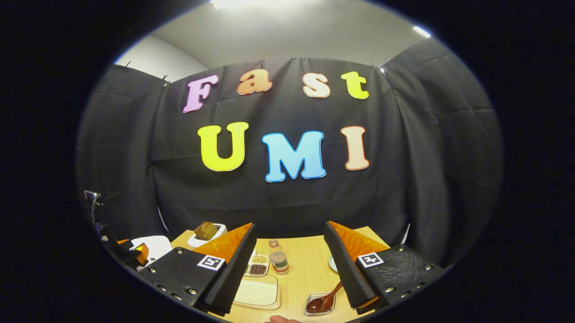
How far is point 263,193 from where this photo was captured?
78.3 centimetres

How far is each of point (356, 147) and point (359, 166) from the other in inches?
4.90

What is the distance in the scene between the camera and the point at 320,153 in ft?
2.578

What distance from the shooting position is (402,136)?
70.4cm

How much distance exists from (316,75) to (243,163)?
0.819 metres

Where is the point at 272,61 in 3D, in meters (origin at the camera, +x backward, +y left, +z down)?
(-0.794, 0.122, -0.865)

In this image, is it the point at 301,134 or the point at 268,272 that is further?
the point at 301,134

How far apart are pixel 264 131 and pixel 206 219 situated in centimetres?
73.0

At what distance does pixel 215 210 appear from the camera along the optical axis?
30.17 inches

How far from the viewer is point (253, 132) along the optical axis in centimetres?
78.7

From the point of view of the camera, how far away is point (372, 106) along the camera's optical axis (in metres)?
0.774

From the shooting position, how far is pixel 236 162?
2.541ft

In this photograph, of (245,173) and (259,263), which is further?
(245,173)

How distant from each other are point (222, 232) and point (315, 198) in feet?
1.732

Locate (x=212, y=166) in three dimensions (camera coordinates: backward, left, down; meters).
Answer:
(-0.759, 0.443, 0.012)

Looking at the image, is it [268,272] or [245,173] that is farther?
[245,173]

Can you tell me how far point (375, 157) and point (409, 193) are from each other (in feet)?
1.161

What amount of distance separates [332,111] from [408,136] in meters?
0.530

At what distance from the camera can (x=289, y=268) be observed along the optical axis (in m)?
0.430

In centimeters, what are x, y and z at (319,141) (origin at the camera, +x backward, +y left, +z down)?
(-78.8, -17.5, -14.3)

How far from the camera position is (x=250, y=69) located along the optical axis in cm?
78.5
